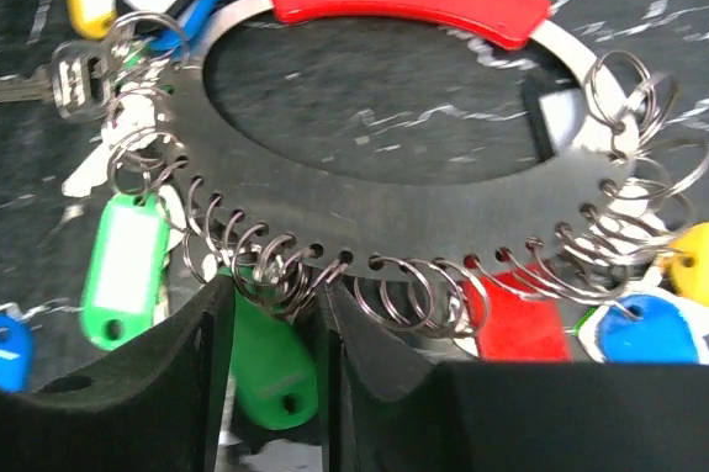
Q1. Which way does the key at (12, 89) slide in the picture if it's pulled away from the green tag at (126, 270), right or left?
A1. left

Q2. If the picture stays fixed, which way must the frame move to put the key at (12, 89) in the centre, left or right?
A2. left

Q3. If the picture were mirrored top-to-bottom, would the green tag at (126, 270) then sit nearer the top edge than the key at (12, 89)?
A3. yes

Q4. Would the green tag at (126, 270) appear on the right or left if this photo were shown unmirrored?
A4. left

